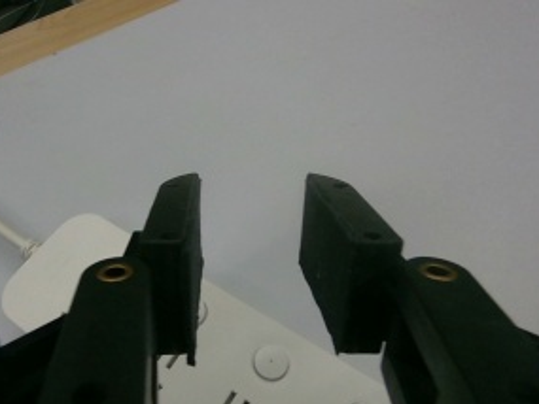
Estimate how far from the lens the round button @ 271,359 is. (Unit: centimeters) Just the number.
17.3
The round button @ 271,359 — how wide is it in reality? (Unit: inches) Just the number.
0.6
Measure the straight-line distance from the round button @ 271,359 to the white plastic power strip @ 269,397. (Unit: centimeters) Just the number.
1.5
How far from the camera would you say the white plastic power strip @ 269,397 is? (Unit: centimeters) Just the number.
16.7
